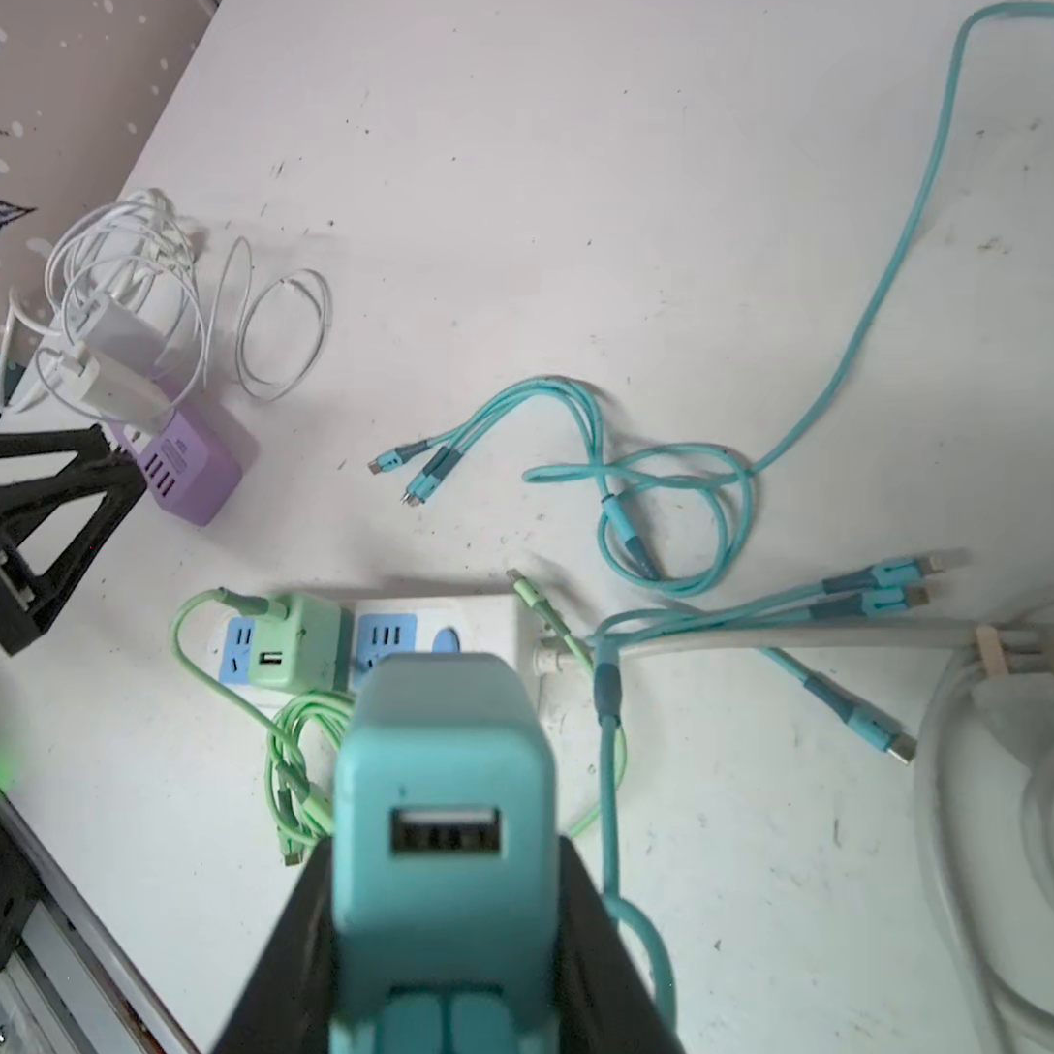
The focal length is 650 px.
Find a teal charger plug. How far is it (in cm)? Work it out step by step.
Location: (443, 878)
Endpoints: (333, 869), (557, 869)
Span in pixels = 557 − 333 = 224 px
Actual span ≈ 2.5 cm
Distance = focal length × actual span ÷ span in pixels = 650 × 2.5 ÷ 224 = 7.3 cm
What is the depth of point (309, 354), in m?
0.453
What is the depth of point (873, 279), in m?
0.291
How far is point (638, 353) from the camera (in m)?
0.334
